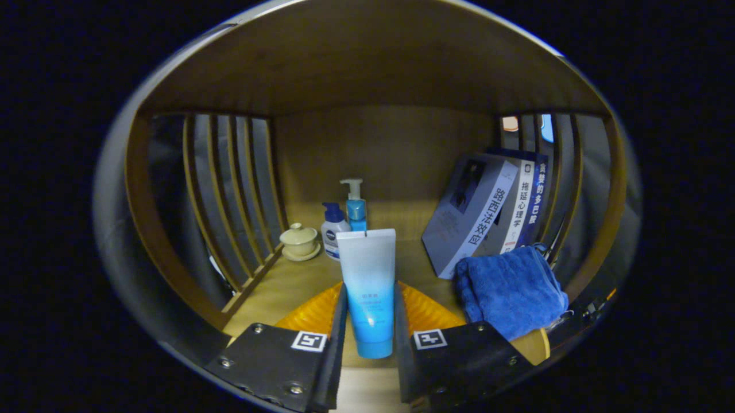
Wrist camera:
In camera coordinates, the lidded cup near (298, 241) has a depth of 34 centimetres.
In camera coordinates, the counter near (298, 284) has a depth of 30 centimetres.
In camera coordinates, the folded blue towel near (507, 289) has a depth of 18 centimetres.
In camera coordinates, the blue-and-white squeeze tube near (367, 286) has a depth of 13 centimetres.
In camera coordinates, the point at (325, 270) has a depth of 34 centimetres.
In camera coordinates, the point at (333, 250) has a depth of 36 centimetres.
The depth of the point at (436, 152) is 35 centimetres.
